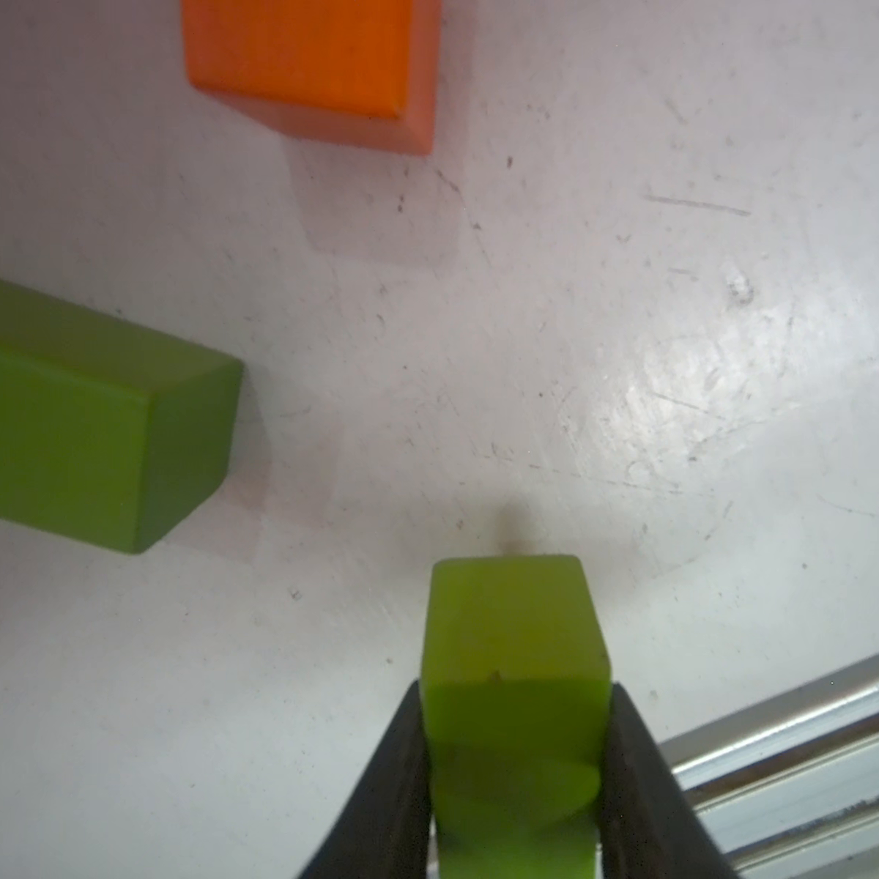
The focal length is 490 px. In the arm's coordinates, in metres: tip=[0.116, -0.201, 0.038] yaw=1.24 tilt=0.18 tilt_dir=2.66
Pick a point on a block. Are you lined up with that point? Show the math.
Block: at (515, 631)
Going straight down, the gripper lands at: (508, 710)
Gap right in the picture ~ 0.001 m
Gap up in the picture ~ 0.022 m
Picture right, in the arm's axes = (cos(yaw), sin(yaw)) = (cos(1.24), sin(1.24)) = (0.325, 0.946)
Picture up, in the arm's axes = (-sin(yaw), cos(yaw)) = (-0.946, 0.325)
Move = gap right * picture right + gap up * picture up = 0.001 * (0.325, 0.946) + 0.022 * (-0.946, 0.325) = (-0.020, 0.008) m
New position = tip + move = (0.116, -0.201) + (-0.020, 0.008) = (0.096, -0.193) m
Distance to move = sqrt((-0.020)**2 + 0.008**2) = 0.022 m
Lined up (within 0.02 m)? 0.022 >= 0.02, so no
